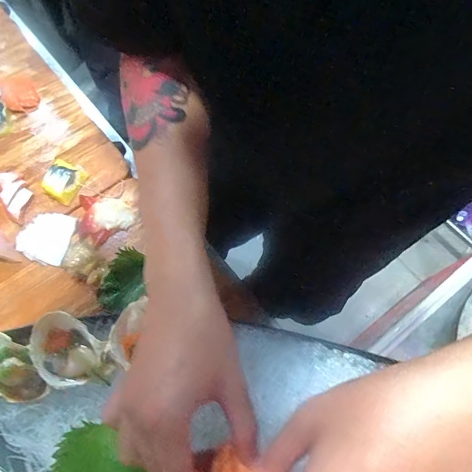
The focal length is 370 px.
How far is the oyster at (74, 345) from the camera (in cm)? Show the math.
Edges: (28, 348), (105, 348)
Real size ~ 6.9 cm
Apparent size = 105 - 28 = 77 px
Depth = focal length * real size / apparent size = 370 * 6.9 / 77 = 33.2 cm
